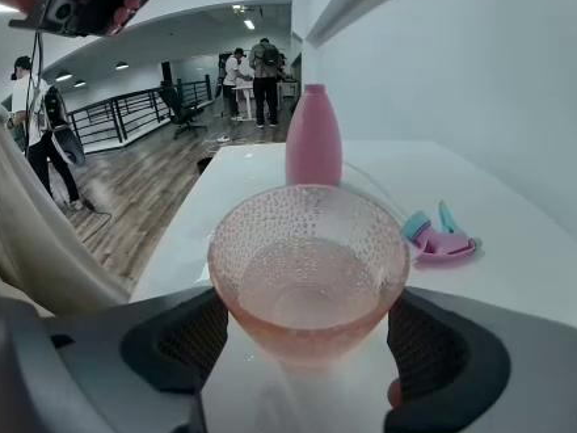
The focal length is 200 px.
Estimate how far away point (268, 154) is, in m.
0.425
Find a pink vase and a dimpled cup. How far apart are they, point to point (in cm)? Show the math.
Pink vase: pixel (314, 134), depth: about 23.8 cm
Dimpled cup: pixel (308, 265), depth: about 9.9 cm
Gap across the image: about 10.8 cm
Depth gap = 23.8 - 9.9 = 13.9 cm
Straight-line distance = sqrt(gap across the image^2 + depth gap^2) = sqrt(10.8^2 + 13.9^2) = 17.6 cm
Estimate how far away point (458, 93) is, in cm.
44.3
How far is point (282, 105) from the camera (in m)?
4.968
